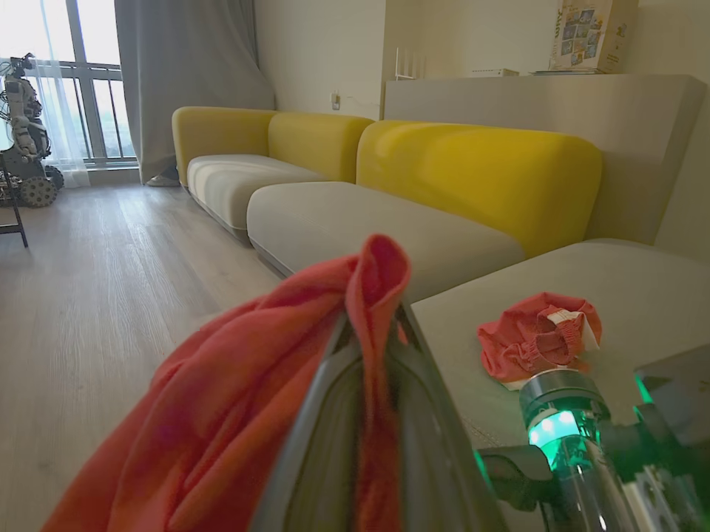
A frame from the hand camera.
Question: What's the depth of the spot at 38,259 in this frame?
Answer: About 68.1 inches.

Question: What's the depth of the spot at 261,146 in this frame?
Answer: About 112.4 inches.

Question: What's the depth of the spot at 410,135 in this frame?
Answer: About 63.0 inches.

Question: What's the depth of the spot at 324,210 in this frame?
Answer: About 52.5 inches.

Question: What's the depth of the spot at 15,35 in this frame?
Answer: About 105.9 inches.

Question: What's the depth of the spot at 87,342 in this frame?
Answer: About 45.4 inches.

